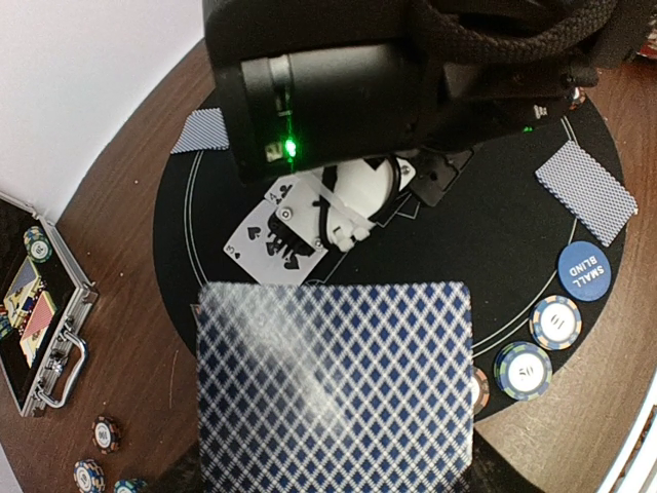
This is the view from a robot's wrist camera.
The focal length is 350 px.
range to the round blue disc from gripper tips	0.234 metres
